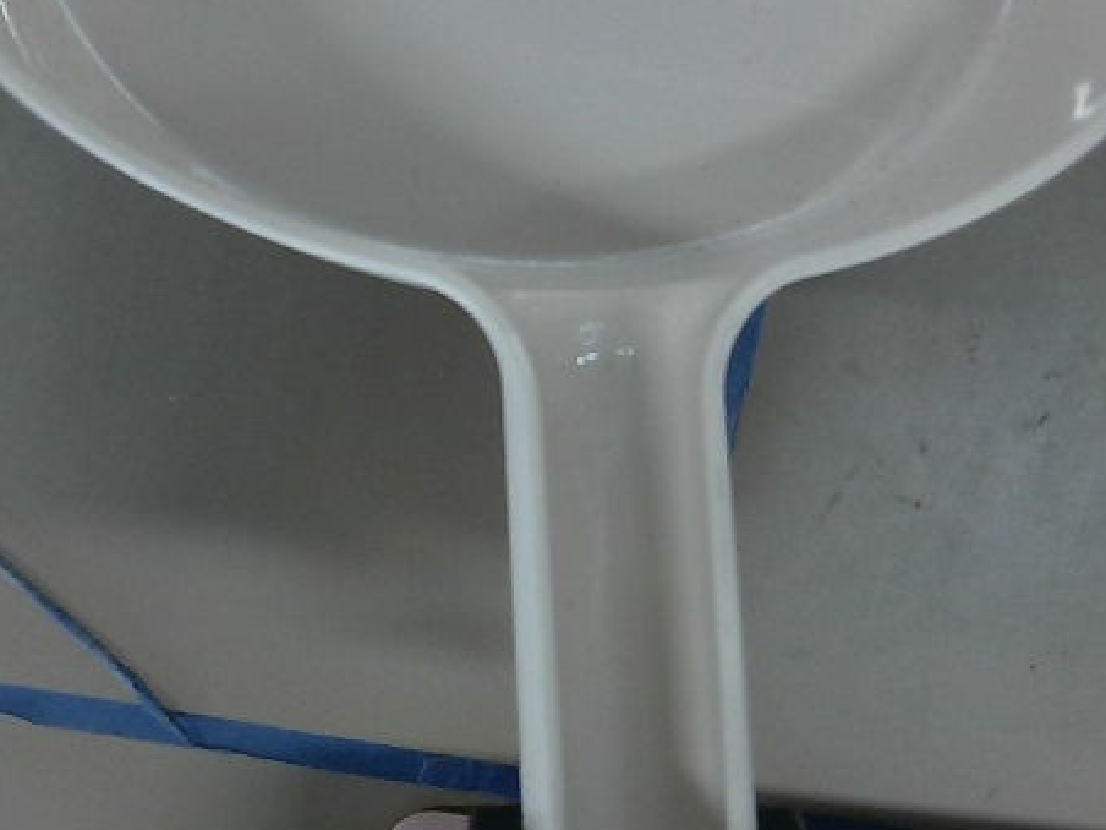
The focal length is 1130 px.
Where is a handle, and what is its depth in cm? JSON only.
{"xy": [634, 767], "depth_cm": 14.0}
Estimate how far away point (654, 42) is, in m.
0.21
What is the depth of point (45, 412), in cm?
28.1
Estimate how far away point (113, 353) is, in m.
0.28
